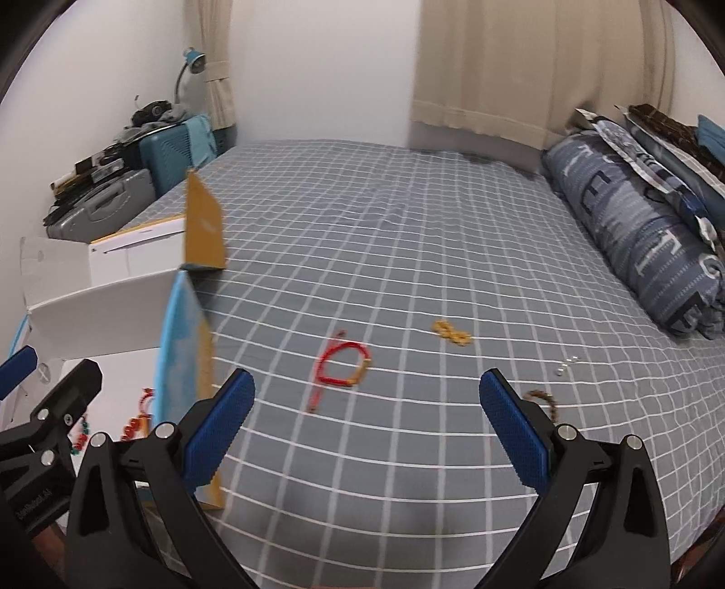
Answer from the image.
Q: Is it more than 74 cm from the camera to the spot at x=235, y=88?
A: Yep.
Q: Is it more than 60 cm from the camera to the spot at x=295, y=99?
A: Yep.
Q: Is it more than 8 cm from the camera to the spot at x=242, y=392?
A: Yep.
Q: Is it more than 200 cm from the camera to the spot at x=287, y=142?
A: Nope.
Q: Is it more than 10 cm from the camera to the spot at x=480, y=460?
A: Yep.
